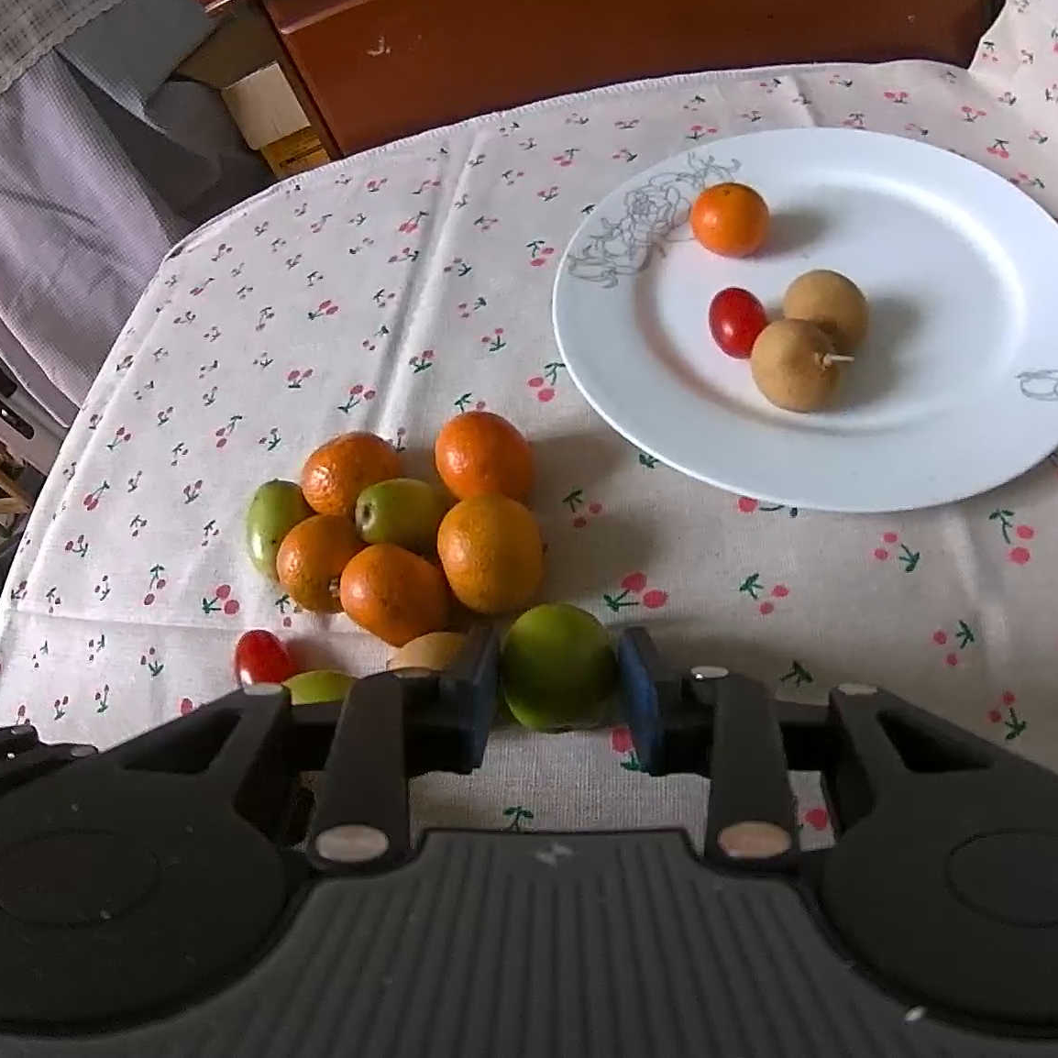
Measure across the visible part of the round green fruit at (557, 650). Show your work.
Physical size ≈ 2.7 cm
Edge pixels: (555, 602), (561, 729)
Size in pixels = sqrt((561 - 555)^2 + (729 - 602)^2) = 127 px
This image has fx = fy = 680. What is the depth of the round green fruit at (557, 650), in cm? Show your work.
Distance = focal length * physical size / size in pixels = 680 * 2.7 / 127 = 14.5 cm
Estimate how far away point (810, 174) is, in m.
0.264
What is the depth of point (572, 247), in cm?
26.1
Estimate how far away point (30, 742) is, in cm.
15.0
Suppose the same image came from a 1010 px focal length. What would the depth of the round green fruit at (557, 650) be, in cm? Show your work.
Distance = focal length * physical size / size in pixels = 1010 * 2.7 / 127 = 21.5 cm
